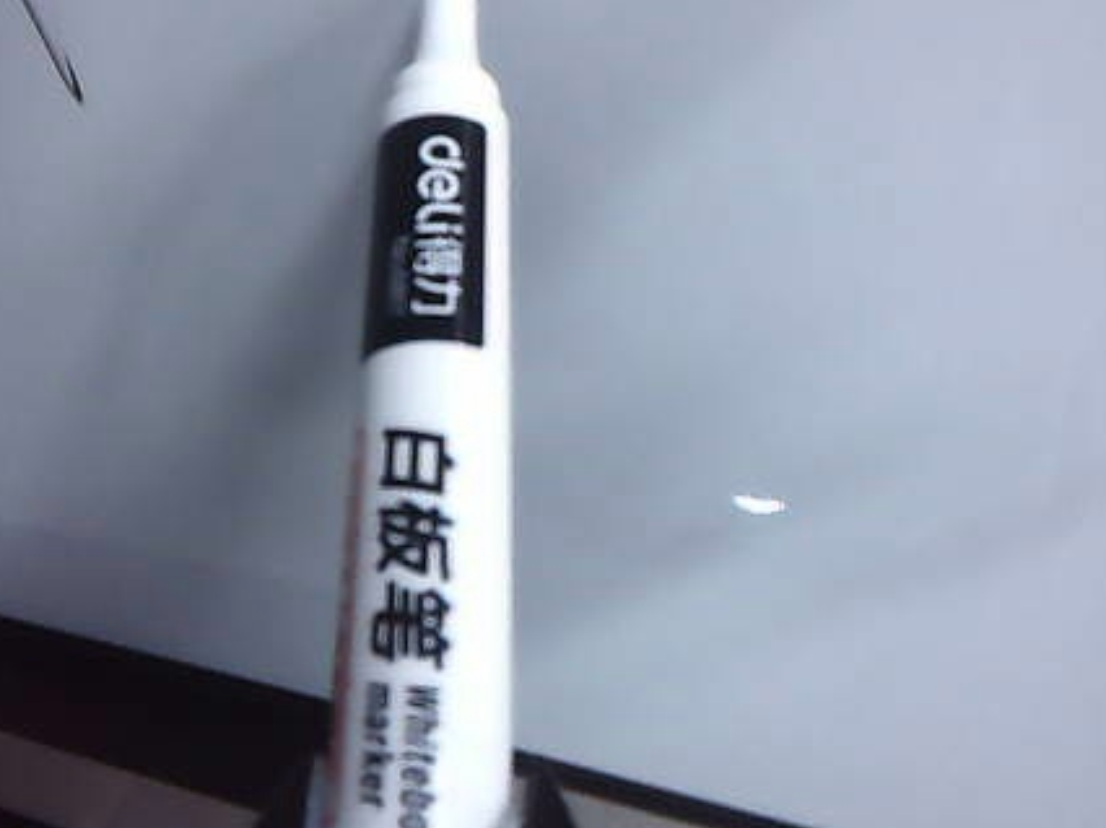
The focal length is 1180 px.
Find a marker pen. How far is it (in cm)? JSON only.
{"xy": [414, 785], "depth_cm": 8.8}
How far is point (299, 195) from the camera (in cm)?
19.5
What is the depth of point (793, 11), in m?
0.140
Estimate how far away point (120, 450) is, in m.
0.292
